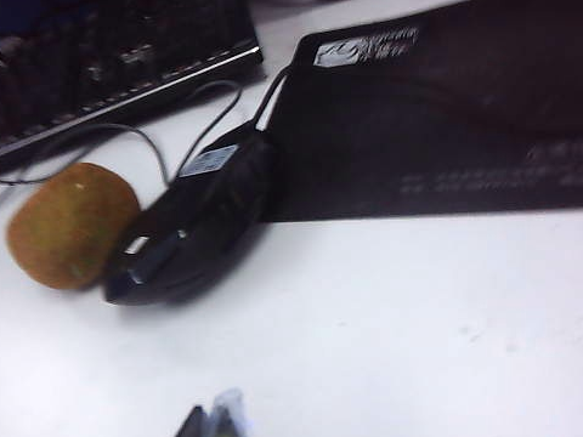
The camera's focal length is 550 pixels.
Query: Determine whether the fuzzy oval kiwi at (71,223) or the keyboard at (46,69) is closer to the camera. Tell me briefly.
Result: That's the fuzzy oval kiwi.
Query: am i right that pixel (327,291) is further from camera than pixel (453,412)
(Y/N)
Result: Y.
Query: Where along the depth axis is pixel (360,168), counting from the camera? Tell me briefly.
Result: 12 inches from the camera.
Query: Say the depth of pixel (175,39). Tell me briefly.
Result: It's 16 inches away.
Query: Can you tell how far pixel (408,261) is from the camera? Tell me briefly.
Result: About 10 inches from the camera.
